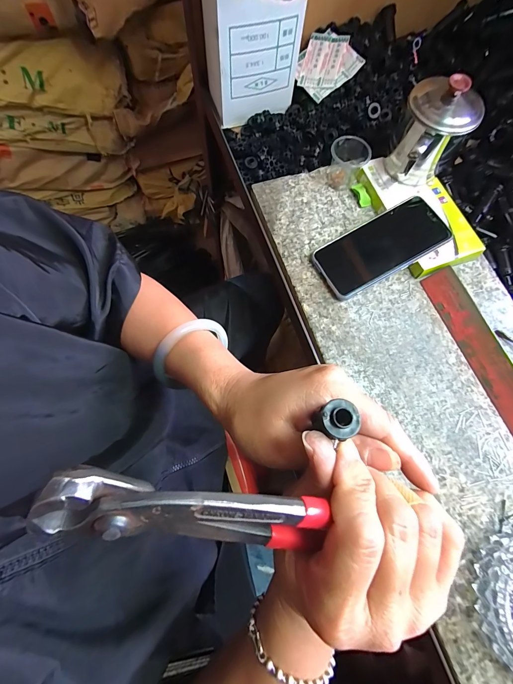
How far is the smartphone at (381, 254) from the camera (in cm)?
36.5
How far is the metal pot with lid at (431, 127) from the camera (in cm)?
35.4
